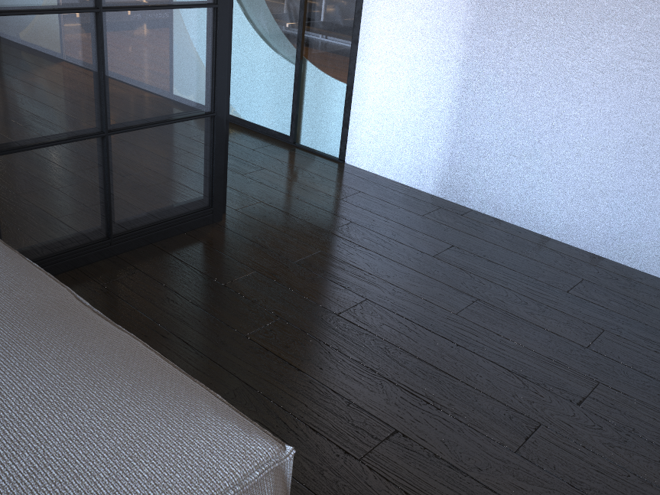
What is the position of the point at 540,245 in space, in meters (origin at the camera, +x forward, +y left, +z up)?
(2.78, -0.85, 0.01)

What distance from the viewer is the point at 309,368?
187 cm

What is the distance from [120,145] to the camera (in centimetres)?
221

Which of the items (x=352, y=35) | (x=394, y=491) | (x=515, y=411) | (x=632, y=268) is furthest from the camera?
(x=352, y=35)

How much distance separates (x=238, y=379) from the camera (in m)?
1.79

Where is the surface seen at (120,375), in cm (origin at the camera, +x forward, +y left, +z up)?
(117, 36, -22)

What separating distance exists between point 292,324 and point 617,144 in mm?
1439

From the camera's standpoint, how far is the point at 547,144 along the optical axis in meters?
2.75

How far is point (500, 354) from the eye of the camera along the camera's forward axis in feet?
6.66

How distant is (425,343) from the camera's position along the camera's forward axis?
2.04m

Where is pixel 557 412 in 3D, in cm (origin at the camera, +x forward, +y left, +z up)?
(181, -60, -44)

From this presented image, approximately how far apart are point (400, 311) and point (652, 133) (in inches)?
45.6

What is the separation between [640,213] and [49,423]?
7.46ft

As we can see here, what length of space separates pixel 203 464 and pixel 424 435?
2.56 ft

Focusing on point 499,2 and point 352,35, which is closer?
point 499,2

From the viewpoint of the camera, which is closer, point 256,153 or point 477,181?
point 477,181

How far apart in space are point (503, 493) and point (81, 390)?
3.13 feet

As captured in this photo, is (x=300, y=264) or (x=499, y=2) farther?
(x=499, y=2)

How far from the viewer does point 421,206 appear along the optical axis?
3020mm

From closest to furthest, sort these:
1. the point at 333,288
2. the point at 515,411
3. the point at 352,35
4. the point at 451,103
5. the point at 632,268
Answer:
the point at 515,411 → the point at 333,288 → the point at 632,268 → the point at 451,103 → the point at 352,35

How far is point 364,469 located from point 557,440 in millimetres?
516

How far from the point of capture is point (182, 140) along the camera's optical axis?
94.4 inches

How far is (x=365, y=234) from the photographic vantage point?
2.70 metres
